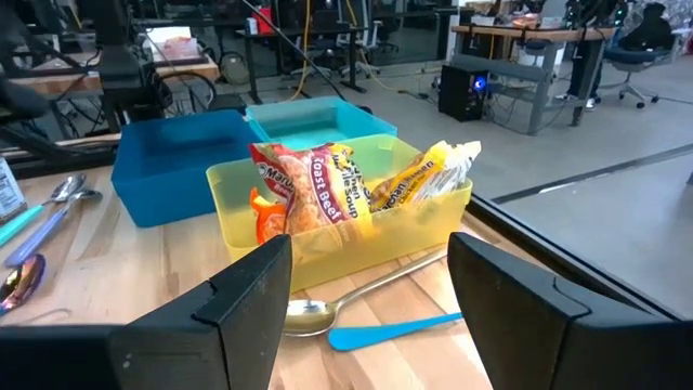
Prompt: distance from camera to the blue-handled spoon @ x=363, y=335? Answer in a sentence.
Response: That's 28 cm.

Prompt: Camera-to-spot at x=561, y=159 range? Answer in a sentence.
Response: It's 252 cm away.

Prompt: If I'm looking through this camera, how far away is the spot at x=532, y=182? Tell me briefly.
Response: Approximately 223 cm.

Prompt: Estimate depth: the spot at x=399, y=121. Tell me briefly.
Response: 334 cm from the camera.

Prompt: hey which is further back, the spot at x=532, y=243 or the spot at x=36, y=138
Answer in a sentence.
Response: My answer is the spot at x=36, y=138.

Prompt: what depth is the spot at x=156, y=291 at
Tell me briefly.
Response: 33 cm or so.

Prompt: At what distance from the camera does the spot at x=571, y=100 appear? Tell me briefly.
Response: Approximately 316 cm.

